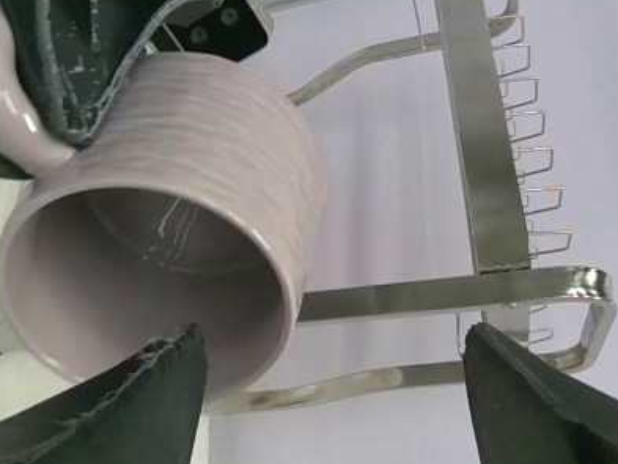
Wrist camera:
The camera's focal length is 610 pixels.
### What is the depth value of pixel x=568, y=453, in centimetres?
Approx. 7.9 centimetres.

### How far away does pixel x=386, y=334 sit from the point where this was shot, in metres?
Approx. 0.732 metres.

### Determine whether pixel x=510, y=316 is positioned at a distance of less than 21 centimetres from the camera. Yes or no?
No.

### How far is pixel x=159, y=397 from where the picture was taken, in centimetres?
Approx. 10.9 centimetres.

